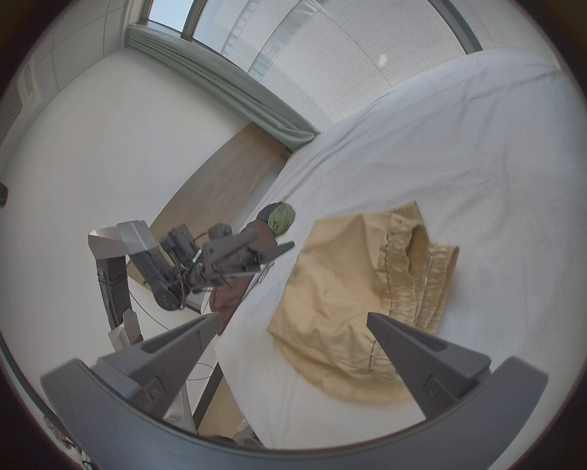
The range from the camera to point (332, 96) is 93.4 centimetres.
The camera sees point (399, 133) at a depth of 33.1 centimetres.
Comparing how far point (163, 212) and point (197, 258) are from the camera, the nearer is point (197, 258).
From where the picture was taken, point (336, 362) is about 13.8 centimetres away.
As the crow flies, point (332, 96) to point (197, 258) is 136.6 centimetres.
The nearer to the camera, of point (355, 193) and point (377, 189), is point (377, 189).
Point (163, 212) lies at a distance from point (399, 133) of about 116.4 centimetres.
